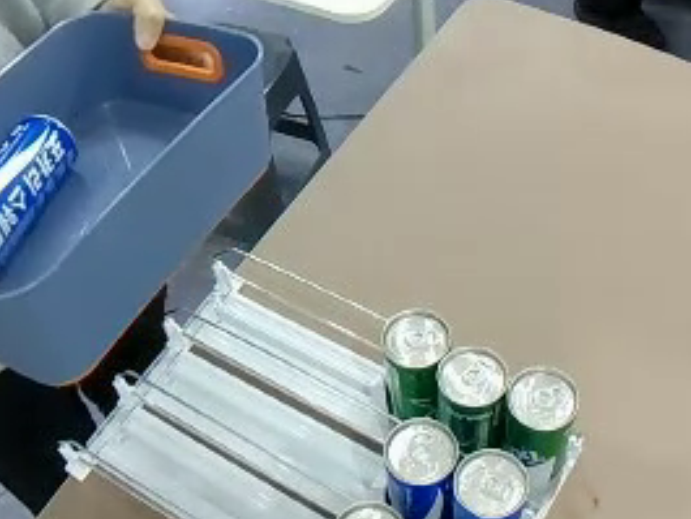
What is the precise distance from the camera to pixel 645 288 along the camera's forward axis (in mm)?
867

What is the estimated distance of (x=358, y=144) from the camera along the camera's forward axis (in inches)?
39.82

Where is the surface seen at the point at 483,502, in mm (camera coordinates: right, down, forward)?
(92, 159, 601)

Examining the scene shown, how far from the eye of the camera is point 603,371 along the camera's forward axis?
0.815 meters

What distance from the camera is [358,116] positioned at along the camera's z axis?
2363 mm

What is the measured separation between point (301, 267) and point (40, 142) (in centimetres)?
31.7

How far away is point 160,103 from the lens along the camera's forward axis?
769mm

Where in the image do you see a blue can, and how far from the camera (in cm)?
[6, 196], 64.4 cm

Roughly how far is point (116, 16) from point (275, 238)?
0.293 meters

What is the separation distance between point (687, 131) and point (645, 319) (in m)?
0.265

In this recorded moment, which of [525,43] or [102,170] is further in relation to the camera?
[525,43]

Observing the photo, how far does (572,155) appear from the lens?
978mm

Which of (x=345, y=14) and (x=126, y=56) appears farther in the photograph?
(x=345, y=14)

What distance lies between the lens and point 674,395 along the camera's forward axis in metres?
0.794

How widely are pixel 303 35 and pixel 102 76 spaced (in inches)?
73.62

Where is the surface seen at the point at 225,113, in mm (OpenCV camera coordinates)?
(-84, -104, 653)

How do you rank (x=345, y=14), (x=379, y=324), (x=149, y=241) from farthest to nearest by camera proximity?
(x=345, y=14) > (x=379, y=324) > (x=149, y=241)

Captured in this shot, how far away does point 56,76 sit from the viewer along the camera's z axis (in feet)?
2.390
